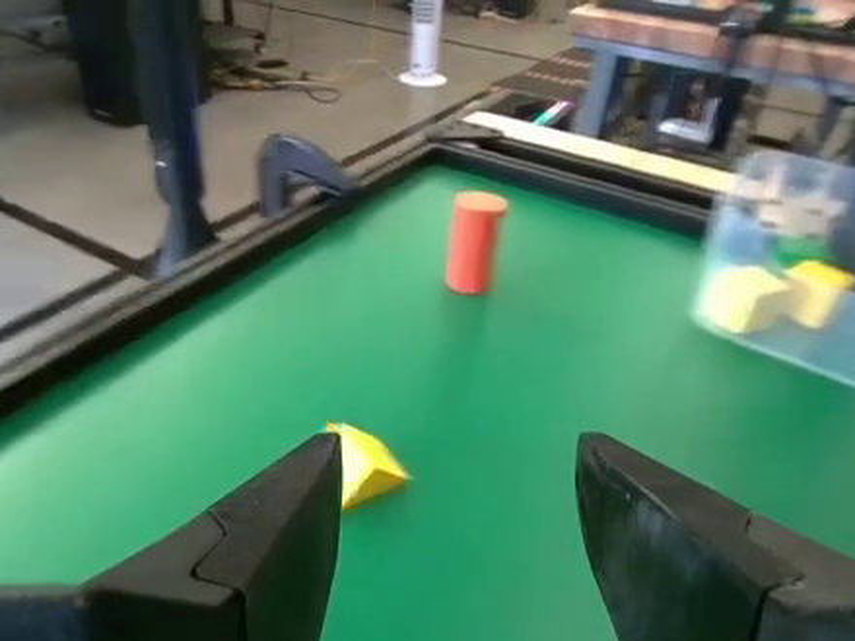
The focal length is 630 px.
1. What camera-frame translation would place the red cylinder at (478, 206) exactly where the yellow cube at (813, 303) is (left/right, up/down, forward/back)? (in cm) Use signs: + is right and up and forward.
[+18.4, -6.3, -3.9]
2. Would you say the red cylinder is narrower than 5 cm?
Yep
